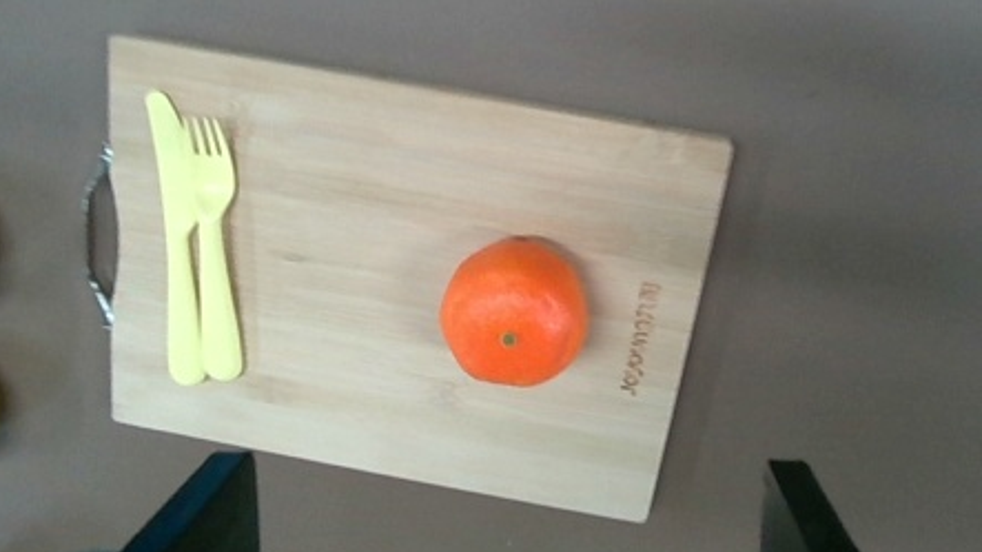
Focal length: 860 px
are my fingertips right of the cutting board at [373, 182]? True or false?
True.
Does the distance between the orange at [517, 304] and the gripper's forward line exceed 0.04 metres? True or false?
False.
Is advancing the gripper 0.1 metres enough to take its fingertips past the orange at [517, 304]? True or false?
False.
